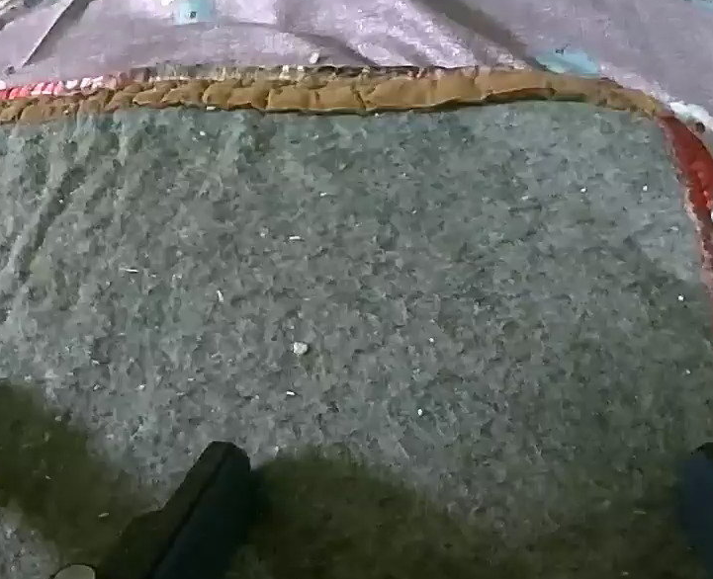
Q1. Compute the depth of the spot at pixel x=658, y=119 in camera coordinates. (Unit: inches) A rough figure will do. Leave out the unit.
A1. 6

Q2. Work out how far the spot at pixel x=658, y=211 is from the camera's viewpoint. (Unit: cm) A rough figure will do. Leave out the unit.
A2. 14

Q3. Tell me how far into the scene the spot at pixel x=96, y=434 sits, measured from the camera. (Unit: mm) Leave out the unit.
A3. 132

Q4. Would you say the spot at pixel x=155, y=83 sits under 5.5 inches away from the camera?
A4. no

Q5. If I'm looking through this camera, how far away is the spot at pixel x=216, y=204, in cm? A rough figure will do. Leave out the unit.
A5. 17

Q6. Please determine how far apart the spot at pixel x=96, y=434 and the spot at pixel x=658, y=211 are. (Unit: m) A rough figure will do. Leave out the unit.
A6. 0.15

